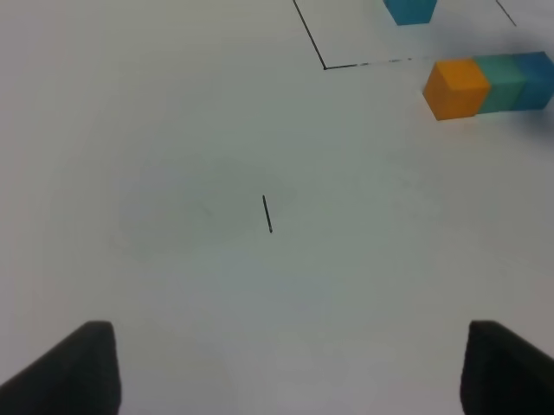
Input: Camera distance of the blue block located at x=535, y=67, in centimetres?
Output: 50.8
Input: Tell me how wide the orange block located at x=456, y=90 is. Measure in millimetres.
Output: 64
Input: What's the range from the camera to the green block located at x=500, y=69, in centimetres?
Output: 50.3
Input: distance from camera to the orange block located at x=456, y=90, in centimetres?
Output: 49.6
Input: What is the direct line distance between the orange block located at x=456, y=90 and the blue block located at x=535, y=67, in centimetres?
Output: 8.3
